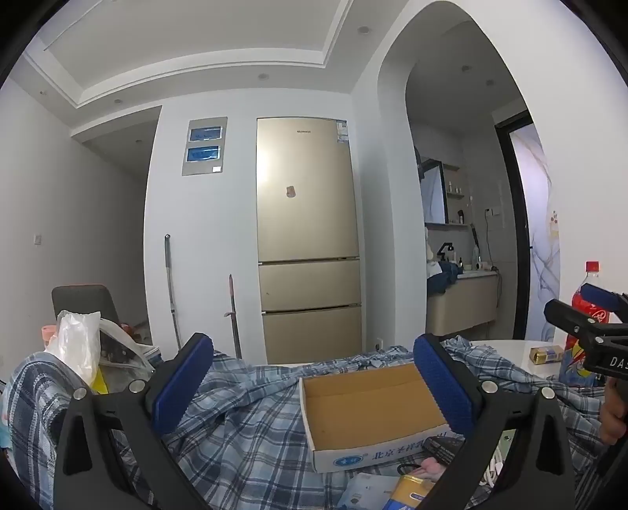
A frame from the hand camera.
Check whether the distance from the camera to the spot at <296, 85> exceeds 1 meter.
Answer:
Yes.
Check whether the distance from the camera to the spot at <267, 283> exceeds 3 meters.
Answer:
No.
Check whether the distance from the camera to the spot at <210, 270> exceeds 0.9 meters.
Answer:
Yes.
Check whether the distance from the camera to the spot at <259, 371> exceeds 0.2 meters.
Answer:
Yes.
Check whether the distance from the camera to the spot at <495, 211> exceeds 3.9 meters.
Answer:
No.
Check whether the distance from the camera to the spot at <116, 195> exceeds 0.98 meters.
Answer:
Yes.
